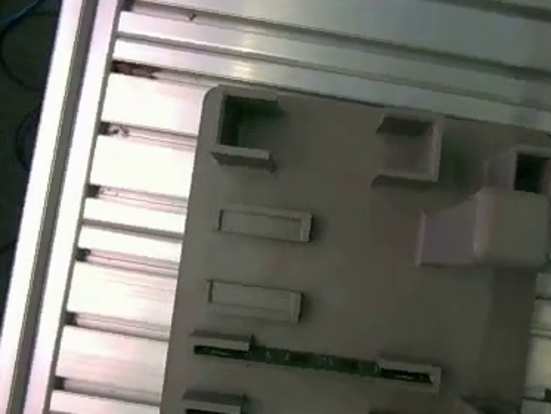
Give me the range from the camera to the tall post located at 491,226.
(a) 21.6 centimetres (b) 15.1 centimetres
a
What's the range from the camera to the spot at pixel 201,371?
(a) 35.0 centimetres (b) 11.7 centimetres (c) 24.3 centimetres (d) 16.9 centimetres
a
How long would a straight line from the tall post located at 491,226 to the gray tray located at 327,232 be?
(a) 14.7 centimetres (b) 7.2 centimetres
a
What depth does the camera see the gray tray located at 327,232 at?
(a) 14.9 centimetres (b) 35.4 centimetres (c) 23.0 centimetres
b
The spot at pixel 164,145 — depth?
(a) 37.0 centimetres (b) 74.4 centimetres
a
